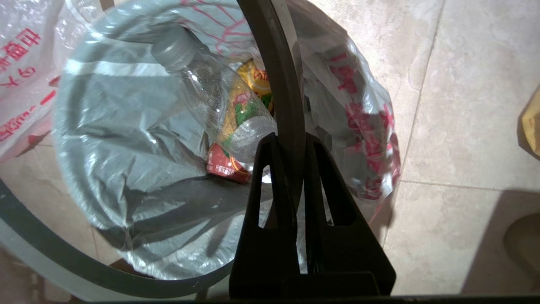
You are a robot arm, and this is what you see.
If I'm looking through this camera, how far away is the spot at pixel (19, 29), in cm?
About 38.8 centimetres from the camera.
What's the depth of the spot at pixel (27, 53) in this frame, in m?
Its depth is about 0.405 metres.
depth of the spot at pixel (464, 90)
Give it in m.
Estimated at 0.423 metres.
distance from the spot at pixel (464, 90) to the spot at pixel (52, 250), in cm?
roughly 54.0 centimetres
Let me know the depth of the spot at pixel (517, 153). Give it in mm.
450 millimetres from the camera.
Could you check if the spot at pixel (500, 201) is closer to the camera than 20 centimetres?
No
